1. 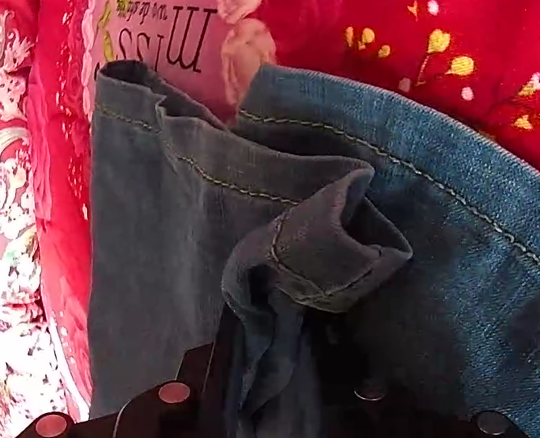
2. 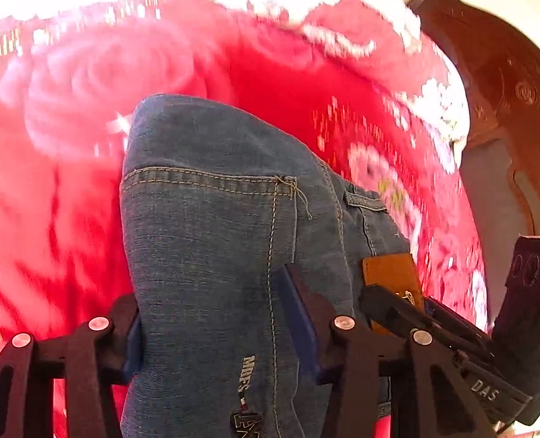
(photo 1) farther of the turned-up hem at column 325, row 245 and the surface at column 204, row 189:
The surface at column 204, row 189
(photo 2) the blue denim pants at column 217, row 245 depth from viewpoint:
12.7 centimeters
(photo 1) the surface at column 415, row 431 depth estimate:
6.7 centimeters
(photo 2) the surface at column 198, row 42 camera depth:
30.0 centimeters
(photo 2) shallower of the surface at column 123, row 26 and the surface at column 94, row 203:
The surface at column 94, row 203
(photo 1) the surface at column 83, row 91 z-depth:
29.0 centimeters
